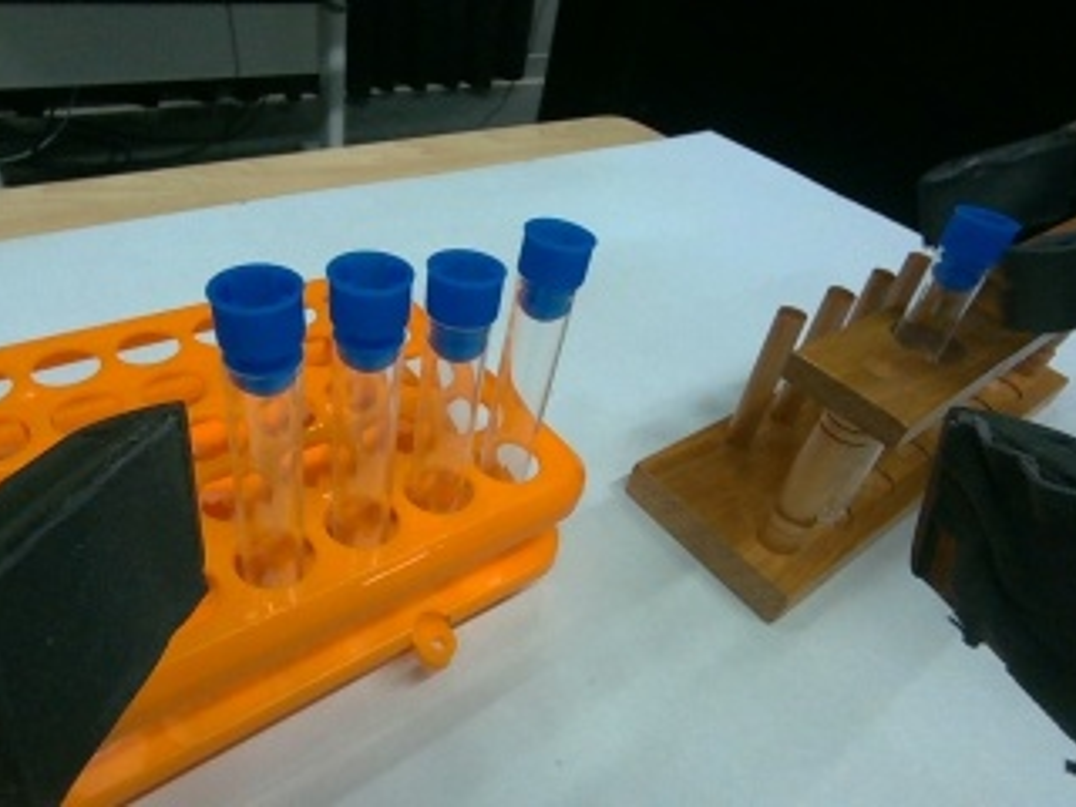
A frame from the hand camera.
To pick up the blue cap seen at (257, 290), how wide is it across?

Close to 0.6 in.

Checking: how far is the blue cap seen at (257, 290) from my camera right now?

I'd estimate 5.0 in.

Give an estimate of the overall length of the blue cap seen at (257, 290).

Approximately 0.9 in.

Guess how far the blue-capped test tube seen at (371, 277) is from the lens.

About 5.5 in from the camera.

